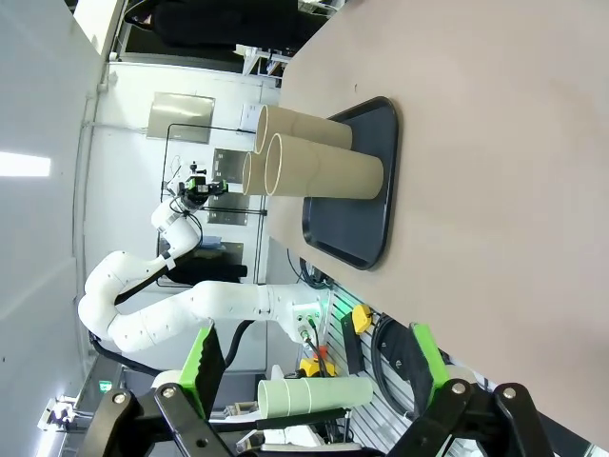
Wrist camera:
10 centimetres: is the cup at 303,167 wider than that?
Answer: no
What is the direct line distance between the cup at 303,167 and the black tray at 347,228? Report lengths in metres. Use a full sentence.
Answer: The real-world distance between the cup at 303,167 and the black tray at 347,228 is approximately 0.18 metres.
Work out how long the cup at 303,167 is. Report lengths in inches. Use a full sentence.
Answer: End to end, the cup at 303,167 spans about 7 inches.
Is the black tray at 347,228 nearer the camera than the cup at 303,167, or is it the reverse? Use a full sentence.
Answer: The nearer to the camera, of the black tray at 347,228 and the cup at 303,167, is the cup.
